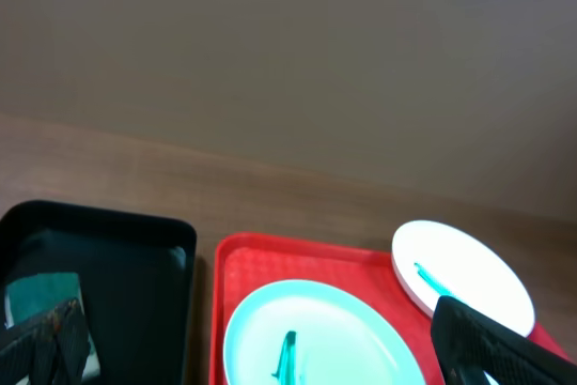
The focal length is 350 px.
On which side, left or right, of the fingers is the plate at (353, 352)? right
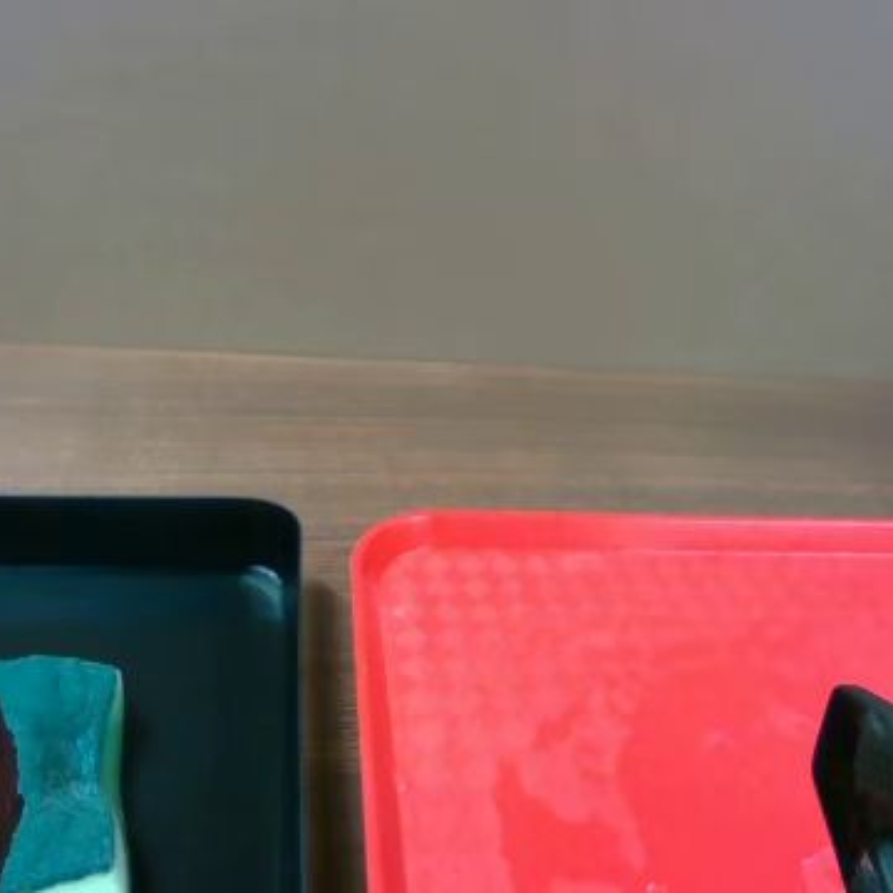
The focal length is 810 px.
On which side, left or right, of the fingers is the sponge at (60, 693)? left
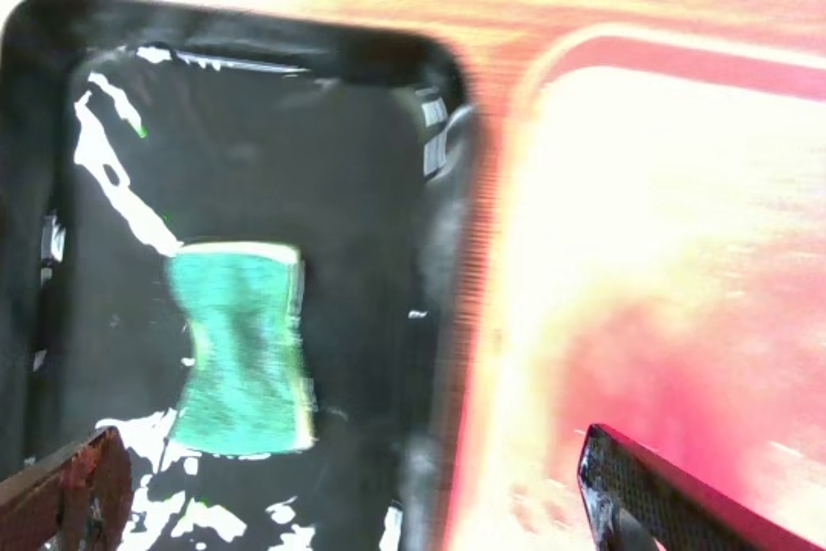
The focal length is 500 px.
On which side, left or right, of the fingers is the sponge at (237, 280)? left
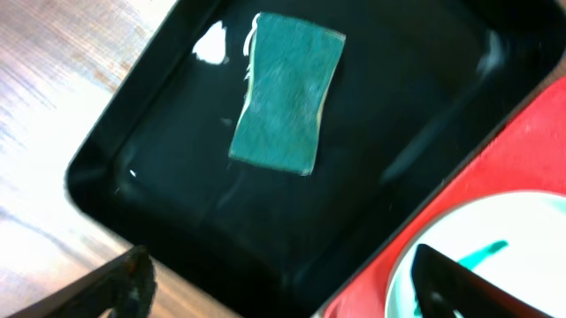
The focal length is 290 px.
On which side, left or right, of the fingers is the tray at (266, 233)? left
